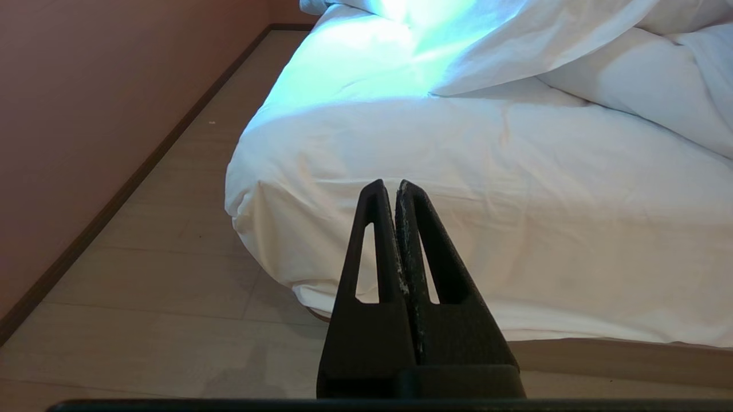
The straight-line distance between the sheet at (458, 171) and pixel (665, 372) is 27.7in.
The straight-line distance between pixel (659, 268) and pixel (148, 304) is 42.9in.
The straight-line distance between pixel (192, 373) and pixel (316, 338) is 11.3in.
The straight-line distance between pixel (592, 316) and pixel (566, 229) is 7.2in.
